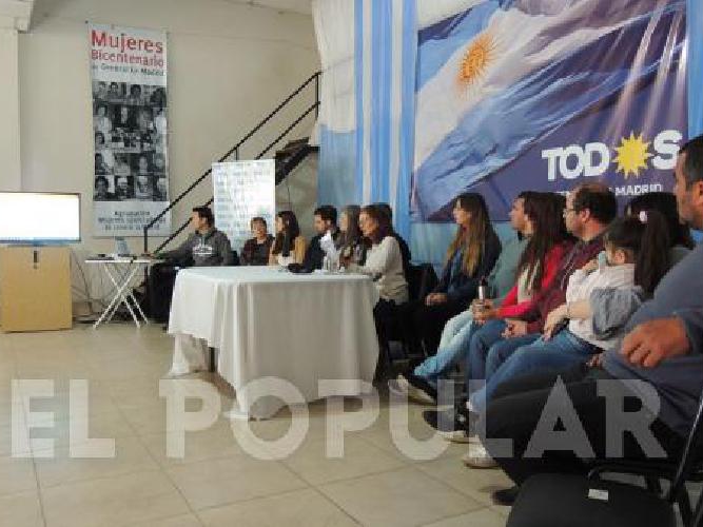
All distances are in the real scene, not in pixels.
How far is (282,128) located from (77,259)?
274cm

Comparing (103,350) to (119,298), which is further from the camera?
(119,298)

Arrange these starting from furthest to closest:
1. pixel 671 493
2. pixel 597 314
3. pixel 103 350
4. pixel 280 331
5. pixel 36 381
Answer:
pixel 103 350
pixel 36 381
pixel 280 331
pixel 597 314
pixel 671 493

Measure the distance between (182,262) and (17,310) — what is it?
1.53m

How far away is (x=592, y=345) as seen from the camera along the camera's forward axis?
2.44 meters

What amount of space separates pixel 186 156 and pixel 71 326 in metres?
2.26

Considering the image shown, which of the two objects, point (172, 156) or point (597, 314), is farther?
point (172, 156)

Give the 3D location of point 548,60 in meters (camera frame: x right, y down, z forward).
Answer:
(1.10, -1.13, 3.86)

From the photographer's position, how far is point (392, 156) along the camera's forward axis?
5.44 metres

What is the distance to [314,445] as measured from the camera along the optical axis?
2.90 metres

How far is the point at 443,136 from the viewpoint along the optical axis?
4.86 m

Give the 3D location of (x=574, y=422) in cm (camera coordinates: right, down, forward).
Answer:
(59, 42, 183)

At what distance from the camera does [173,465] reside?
2641 millimetres

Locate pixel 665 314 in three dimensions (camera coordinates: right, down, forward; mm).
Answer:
(803, 131, 1773)

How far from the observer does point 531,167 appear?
4013 millimetres

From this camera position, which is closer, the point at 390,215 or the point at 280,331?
the point at 280,331

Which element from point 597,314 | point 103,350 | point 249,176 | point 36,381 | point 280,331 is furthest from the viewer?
point 249,176

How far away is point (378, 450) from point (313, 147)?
4.60m

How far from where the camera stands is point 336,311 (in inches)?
139

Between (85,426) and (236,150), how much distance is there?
4.96 m

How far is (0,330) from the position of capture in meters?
6.26

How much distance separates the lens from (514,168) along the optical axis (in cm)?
416

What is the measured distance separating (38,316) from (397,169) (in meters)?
3.58
